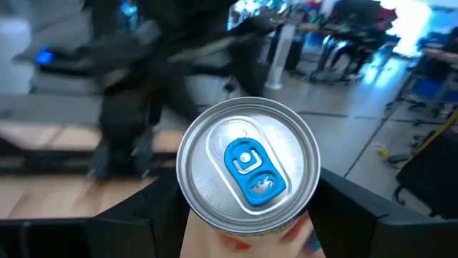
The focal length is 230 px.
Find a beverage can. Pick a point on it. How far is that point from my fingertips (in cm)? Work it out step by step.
Where the fingertips would meet: pixel (249, 169), depth ≈ 10.9 cm
Beverage can: pixel (248, 167), depth ≈ 8.4 cm
Forward = object depth - fingertip depth = 8.4 - 10.9 = -2.5 cm
Right of the fingertips ≈ -0.3 cm
Down from the fingertips ≈ -0.5 cm
Straight-line distance = √(forward² + right² + down²) = √((-2.5)² + (-0.3)² + (-0.5)²) = 2.6 cm
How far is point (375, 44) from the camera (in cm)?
443.3
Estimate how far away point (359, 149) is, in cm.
259.3
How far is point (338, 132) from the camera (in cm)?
283.8
